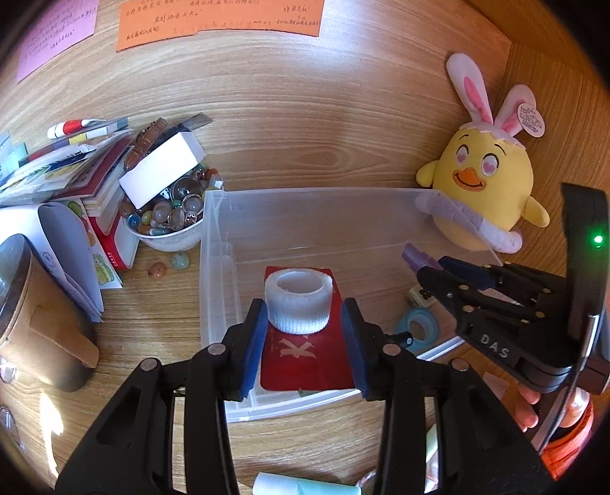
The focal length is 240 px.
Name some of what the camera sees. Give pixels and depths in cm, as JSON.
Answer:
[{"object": "wooden desk", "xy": [305, 126], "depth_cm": 24.4}, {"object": "white roll", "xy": [298, 300], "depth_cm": 11.2}]

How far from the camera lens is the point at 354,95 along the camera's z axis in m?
0.23

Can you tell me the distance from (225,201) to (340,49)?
200 millimetres

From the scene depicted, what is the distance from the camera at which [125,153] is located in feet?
0.53

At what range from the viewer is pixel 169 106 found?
7.12 inches

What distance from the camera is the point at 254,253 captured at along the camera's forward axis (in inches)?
9.19

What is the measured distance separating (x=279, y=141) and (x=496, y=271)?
0.26 metres

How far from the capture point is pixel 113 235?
160 millimetres

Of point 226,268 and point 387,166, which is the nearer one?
point 226,268

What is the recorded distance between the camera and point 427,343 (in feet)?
0.57

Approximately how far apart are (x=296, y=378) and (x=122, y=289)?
0.20m

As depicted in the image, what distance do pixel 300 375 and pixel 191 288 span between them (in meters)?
0.15

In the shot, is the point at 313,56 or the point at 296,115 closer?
the point at 313,56

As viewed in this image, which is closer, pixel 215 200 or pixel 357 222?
pixel 215 200

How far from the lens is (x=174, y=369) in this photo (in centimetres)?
6.7

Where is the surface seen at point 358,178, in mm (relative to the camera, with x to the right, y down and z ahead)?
(77, -96, 316)

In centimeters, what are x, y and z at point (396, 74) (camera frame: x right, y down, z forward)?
(11.0, -20.7, 21.0)

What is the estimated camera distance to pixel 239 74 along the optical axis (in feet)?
0.59
